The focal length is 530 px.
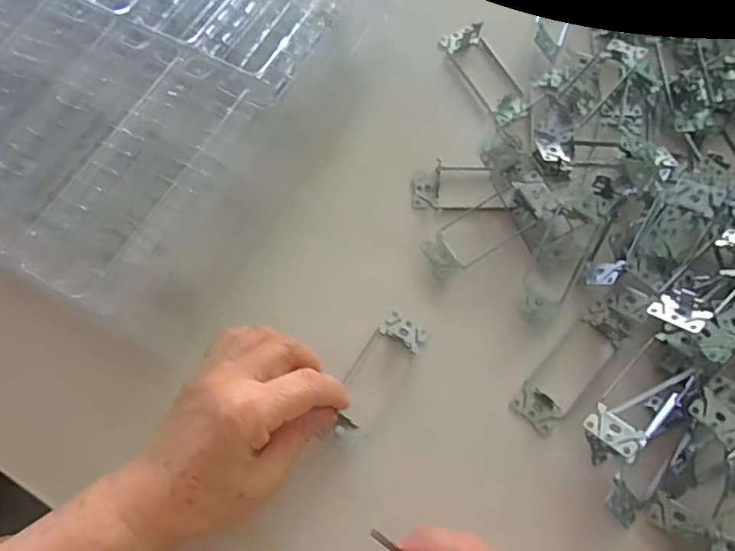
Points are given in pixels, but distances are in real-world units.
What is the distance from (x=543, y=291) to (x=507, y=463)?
0.127 m

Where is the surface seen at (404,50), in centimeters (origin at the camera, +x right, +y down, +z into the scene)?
(3.2, -19.7, 46.5)

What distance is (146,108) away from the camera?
349 millimetres

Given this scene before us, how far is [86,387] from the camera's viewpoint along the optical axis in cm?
38.0

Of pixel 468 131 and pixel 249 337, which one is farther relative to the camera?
pixel 468 131

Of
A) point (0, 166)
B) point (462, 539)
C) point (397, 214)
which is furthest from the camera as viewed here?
point (397, 214)

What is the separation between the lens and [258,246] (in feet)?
1.339

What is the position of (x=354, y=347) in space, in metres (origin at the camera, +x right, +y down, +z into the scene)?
(-0.010, 0.053, 0.391)

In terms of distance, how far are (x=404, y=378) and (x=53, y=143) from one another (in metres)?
0.283

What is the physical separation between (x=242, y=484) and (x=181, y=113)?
0.779 feet

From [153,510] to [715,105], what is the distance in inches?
19.96

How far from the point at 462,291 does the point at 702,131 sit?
24.3cm

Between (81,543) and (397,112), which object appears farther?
(397,112)

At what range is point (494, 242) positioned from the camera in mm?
406

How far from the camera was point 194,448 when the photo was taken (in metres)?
0.289

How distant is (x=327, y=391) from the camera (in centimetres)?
32.8

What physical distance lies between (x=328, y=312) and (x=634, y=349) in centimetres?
22.4

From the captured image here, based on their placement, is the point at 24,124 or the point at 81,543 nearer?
the point at 81,543

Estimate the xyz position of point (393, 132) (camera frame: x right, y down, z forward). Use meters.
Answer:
(0.022, -0.119, 0.442)

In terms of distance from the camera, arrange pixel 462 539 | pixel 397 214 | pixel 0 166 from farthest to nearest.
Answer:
pixel 397 214 → pixel 0 166 → pixel 462 539

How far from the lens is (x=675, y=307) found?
350 millimetres

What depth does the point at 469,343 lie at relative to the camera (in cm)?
38.8

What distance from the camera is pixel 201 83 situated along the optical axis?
35.8 centimetres
